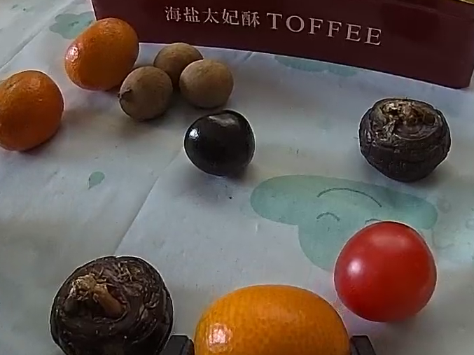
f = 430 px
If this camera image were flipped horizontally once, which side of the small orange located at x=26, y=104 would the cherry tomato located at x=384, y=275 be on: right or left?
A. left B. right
A
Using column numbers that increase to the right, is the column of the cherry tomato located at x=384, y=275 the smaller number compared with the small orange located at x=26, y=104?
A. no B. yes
A
